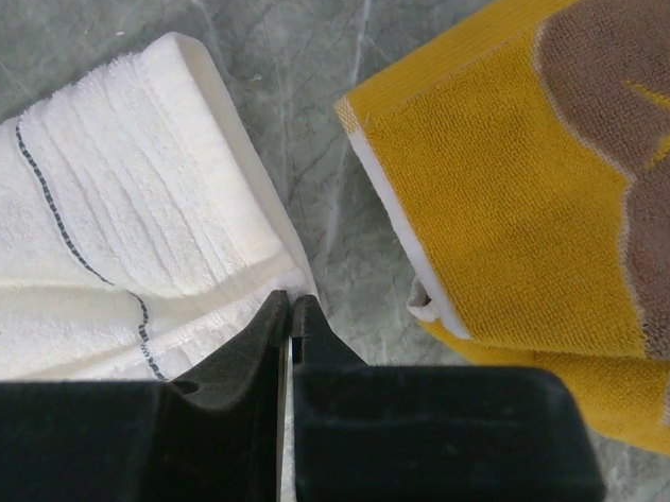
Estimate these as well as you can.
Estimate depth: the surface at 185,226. 168 millimeters.
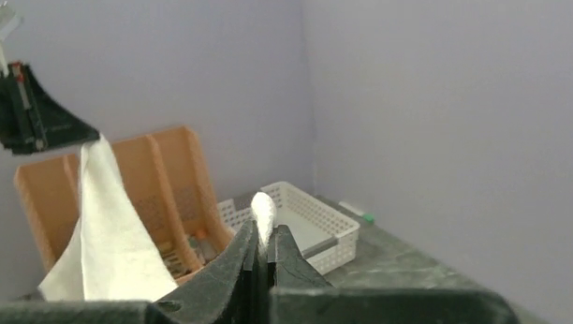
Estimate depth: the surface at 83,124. 510 millimeters.
